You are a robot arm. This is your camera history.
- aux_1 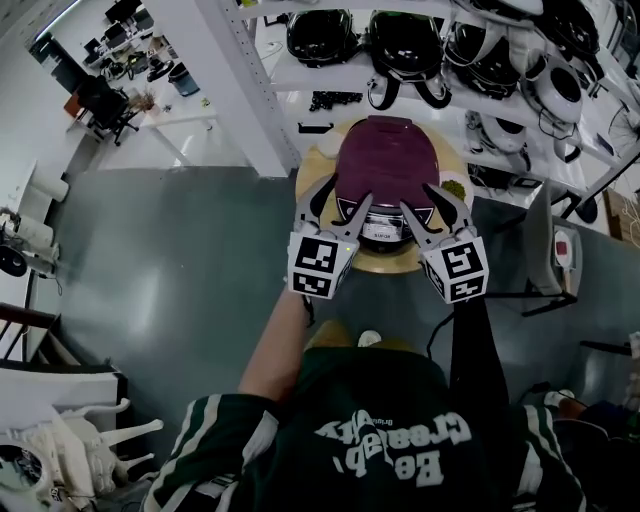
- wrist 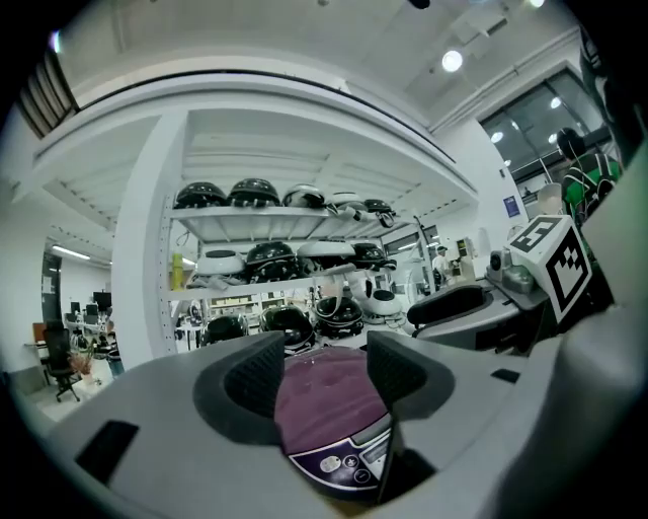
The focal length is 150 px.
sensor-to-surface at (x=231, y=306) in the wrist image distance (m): 4.6
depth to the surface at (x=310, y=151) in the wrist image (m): 1.6
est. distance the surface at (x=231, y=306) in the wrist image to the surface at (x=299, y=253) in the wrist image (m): 5.0
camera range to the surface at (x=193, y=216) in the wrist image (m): 0.6
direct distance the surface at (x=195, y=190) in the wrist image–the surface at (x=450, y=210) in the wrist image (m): 5.1
